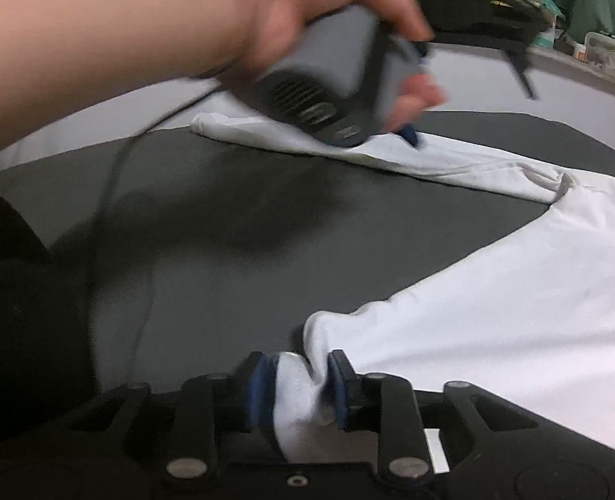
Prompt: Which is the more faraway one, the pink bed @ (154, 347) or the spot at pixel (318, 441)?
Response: Can't see any pink bed

Prompt: For this image, determine the depth of the spot at pixel (239, 170). Report lengths in centimetres.
Response: Approximately 32.6 centimetres

Prompt: Estimate depth: the white long-sleeved shirt @ (545, 305). Report lengths in centimetres.
Response: Approximately 19.2 centimetres

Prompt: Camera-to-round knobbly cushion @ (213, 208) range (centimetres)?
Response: Round knobbly cushion not found

